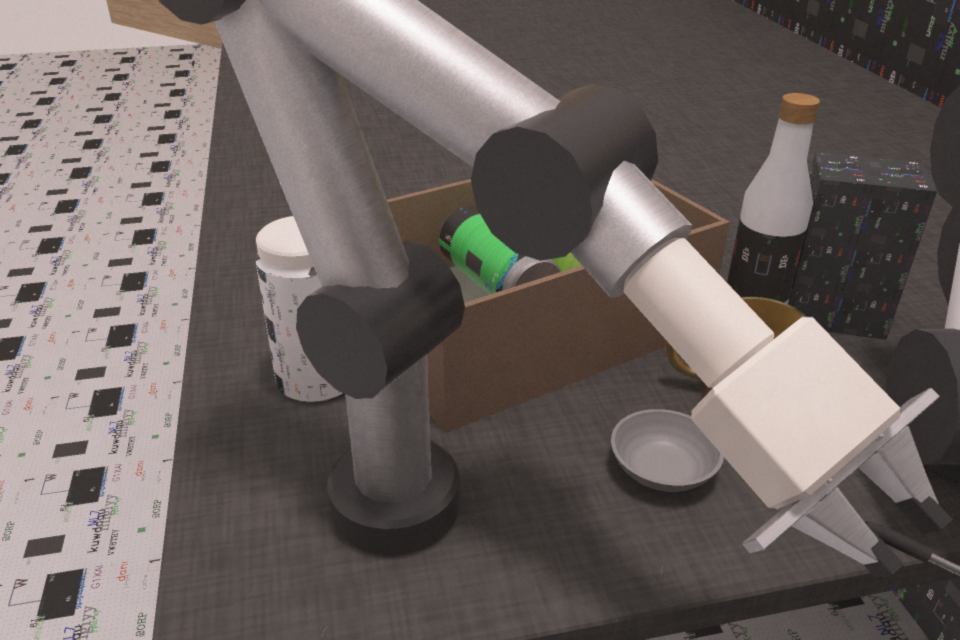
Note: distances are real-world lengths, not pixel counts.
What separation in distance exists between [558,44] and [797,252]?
101.2 cm

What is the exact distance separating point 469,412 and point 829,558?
295 mm

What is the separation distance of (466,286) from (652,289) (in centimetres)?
42.9

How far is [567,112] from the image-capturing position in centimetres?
43.3

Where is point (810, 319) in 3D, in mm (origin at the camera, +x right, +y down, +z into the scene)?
(160, 0, 404)

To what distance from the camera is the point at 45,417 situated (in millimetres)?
2042

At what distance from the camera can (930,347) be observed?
55.5 cm

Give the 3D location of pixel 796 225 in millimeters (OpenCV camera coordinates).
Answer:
(283, -85, 746)

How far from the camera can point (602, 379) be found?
762 mm

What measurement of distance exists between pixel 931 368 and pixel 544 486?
0.934 feet

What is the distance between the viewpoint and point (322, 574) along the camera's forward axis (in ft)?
1.899

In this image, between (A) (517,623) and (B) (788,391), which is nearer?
(B) (788,391)

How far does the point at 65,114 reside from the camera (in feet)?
12.313

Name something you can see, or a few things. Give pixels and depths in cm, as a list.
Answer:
- plug (911, 547): 38.6 cm
- bowl (665, 450): 67.9 cm

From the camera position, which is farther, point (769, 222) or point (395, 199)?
point (395, 199)

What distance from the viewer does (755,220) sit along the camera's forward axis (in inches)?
29.68

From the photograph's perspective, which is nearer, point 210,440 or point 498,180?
point 498,180

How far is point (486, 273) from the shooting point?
0.739 metres
